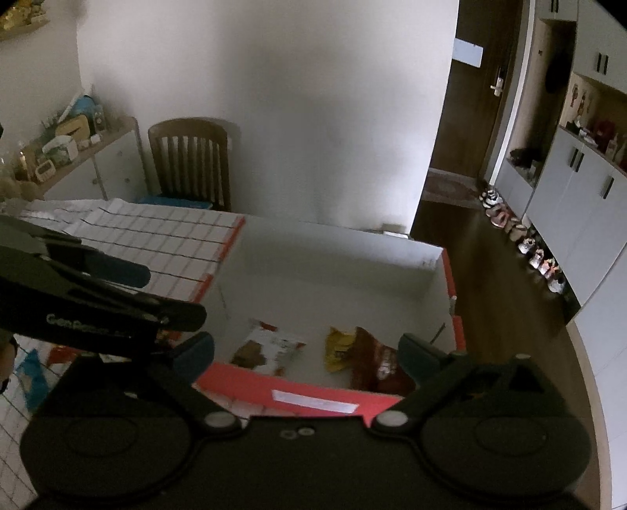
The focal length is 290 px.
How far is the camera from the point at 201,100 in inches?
38.46

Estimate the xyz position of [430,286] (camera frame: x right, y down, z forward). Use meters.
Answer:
(0.170, 0.027, 0.380)

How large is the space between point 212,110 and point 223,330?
997 mm

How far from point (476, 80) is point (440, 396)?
2.88m

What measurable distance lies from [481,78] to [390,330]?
2704 mm

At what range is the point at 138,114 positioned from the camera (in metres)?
1.02

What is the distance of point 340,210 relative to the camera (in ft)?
4.16

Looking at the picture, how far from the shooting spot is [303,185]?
3.961 ft

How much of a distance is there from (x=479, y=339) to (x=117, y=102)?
208.9 centimetres

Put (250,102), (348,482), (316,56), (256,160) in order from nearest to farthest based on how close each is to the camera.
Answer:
(348,482) → (316,56) → (250,102) → (256,160)

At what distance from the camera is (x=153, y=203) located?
1.16 m

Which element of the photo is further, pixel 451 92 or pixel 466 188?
pixel 466 188

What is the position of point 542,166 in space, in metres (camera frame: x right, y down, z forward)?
(1.848, -0.799, 1.639)

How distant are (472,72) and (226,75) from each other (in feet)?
7.27

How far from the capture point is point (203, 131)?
99.8 centimetres

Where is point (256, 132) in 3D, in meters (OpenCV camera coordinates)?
(-0.202, -0.538, 1.060)

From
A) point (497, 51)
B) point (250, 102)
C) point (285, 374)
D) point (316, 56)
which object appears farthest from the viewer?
point (497, 51)

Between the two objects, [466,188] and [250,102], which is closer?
[250,102]

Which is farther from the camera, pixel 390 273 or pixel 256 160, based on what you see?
pixel 256 160

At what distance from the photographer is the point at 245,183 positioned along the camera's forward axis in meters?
1.23

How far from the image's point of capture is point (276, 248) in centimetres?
40.8

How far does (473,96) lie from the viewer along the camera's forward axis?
6.510ft

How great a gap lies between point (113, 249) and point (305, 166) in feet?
2.79
